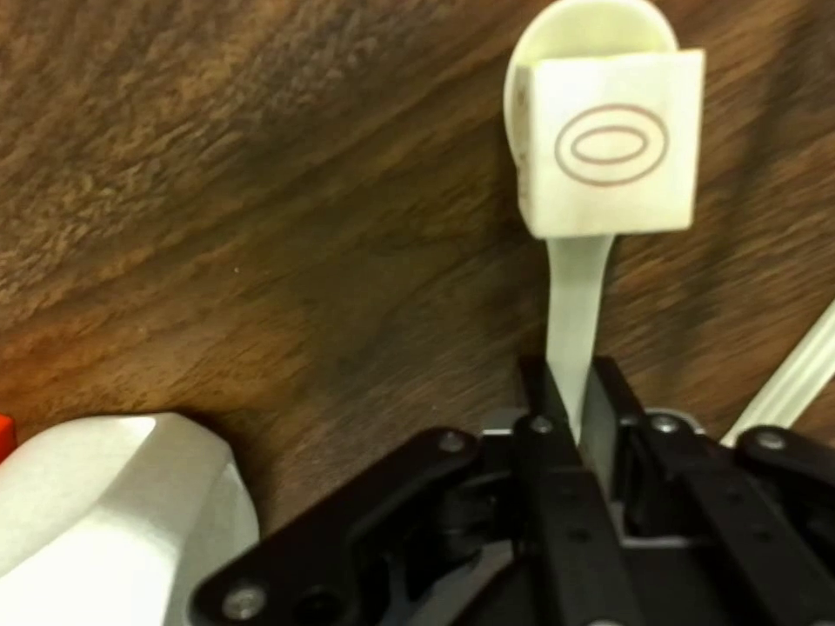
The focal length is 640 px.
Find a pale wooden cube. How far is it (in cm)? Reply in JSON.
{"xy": [608, 109], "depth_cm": 11.3}
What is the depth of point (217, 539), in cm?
15.7
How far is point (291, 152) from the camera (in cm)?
15.2
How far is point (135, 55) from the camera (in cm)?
14.4
